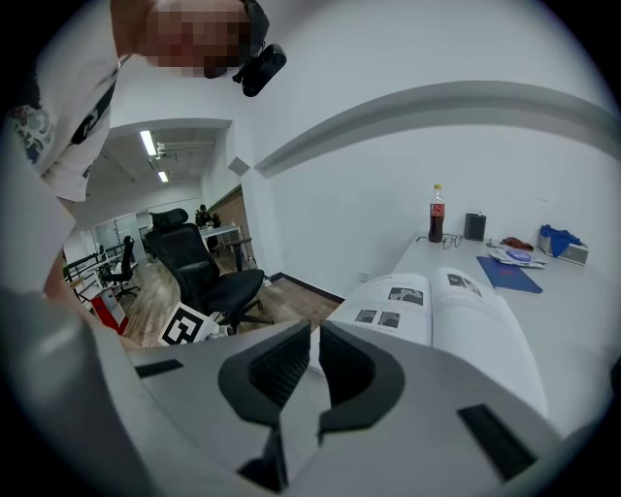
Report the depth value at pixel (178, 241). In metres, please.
0.929
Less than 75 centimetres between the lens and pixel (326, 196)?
no
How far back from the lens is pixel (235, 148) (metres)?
1.388
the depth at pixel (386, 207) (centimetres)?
85.7
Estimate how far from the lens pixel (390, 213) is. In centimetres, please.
85.0
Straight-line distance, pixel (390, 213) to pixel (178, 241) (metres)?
1.588
